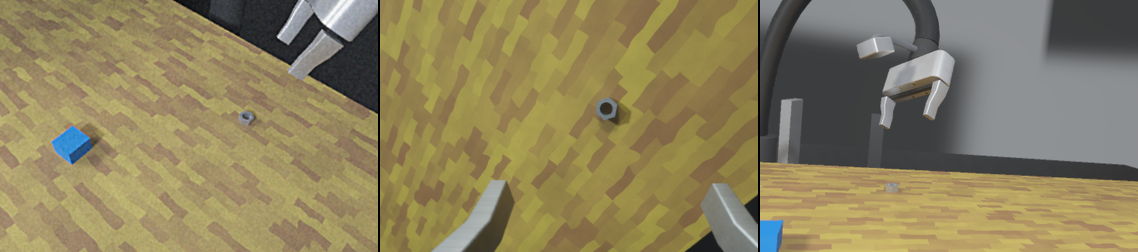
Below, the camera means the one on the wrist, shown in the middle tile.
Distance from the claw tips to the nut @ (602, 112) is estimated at 11.0 cm.
